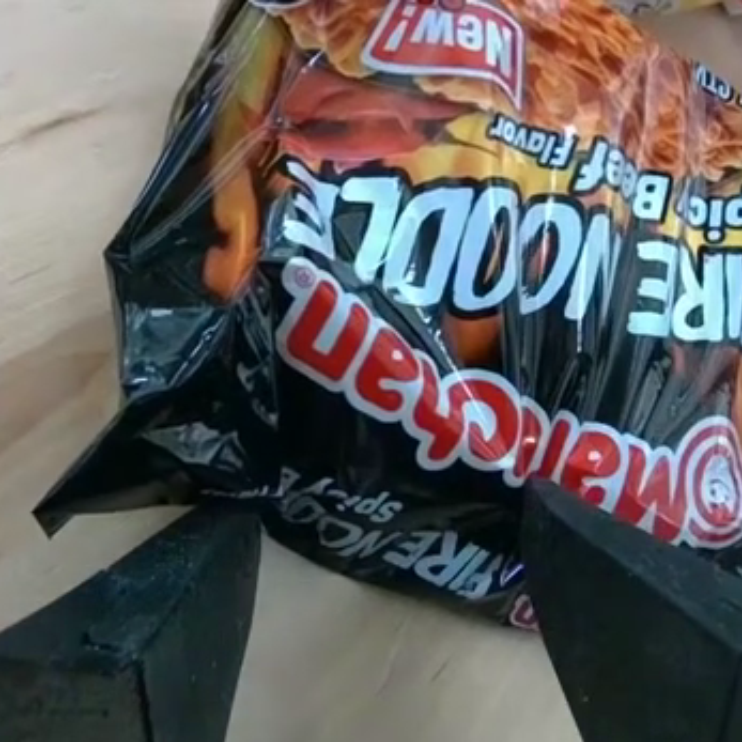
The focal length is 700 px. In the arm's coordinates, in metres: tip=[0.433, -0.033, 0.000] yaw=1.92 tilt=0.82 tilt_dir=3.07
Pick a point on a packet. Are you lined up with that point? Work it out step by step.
Packet: pixel (445, 264)
Going straight down, the gripper lands at: (390, 512)
Offset right in the image ≈ -0.008 m (measured in the arm's xy plane; from this camera angle, the point appears right of the landing spot)
Offset up in the image ≈ 0.025 m
Image right, in the arm's axes = (cos(yaw), sin(yaw)) = (cos(1.92), sin(1.92)) = (-0.342, 0.940)
Image up, in the arm's axes = (-sin(yaw), cos(yaw)) = (-0.940, -0.342)
Move = offset right × image right + offset up × image up = -0.008 × (-0.342, 0.940) + 0.025 × (-0.940, -0.342) = (-0.021, -0.016) m
Goal = tip + move = (0.433, -0.033) + (-0.021, -0.016) = (0.412, -0.049) m
Distance to move = √((-0.021)² + (-0.016)²) = 0.026 m
Lined up (within 0.02 m)? 0.026 ≥ 0.02, so no
